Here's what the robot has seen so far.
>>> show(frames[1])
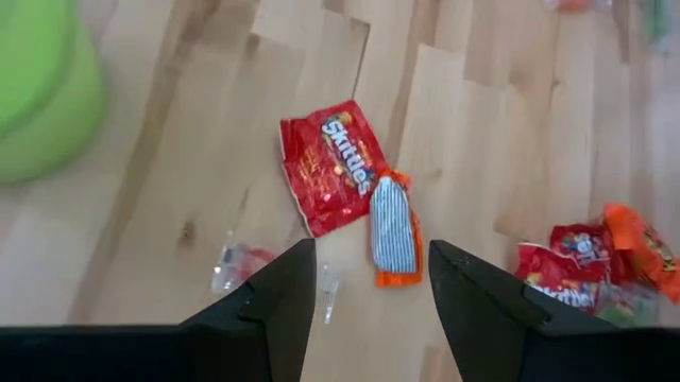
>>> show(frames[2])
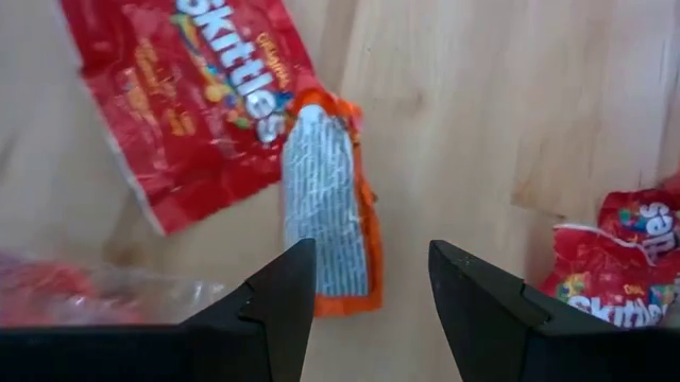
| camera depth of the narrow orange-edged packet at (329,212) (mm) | 114 |
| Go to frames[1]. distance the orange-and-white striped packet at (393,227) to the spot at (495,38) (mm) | 209 |
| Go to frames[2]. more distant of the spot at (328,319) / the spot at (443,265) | spot at (328,319) |
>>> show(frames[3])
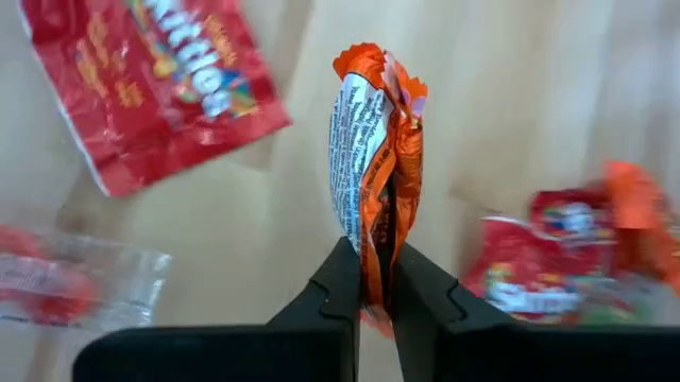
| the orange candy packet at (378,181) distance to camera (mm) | 82 |
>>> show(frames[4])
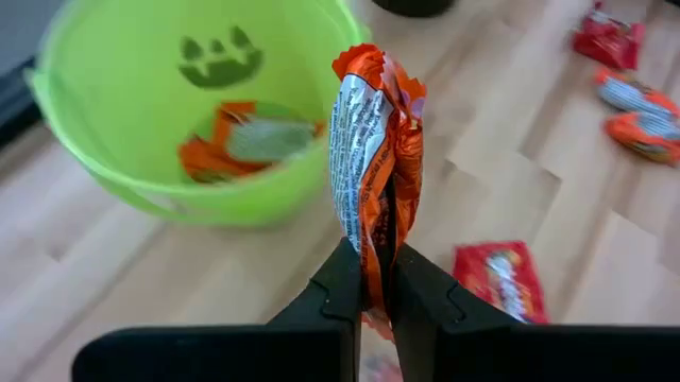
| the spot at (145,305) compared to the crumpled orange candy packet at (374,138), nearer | crumpled orange candy packet at (374,138) |
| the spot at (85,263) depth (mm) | 231 |
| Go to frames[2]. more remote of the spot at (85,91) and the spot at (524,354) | spot at (85,91) |
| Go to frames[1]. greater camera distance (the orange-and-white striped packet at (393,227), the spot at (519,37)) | spot at (519,37) |
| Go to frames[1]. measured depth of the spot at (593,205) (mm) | 296 |
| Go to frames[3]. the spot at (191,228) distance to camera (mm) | 133 |
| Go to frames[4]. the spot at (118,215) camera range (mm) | 244 |
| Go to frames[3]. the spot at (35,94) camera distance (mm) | 119 |
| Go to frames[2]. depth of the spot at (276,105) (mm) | 124 |
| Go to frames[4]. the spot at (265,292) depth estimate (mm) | 233 |
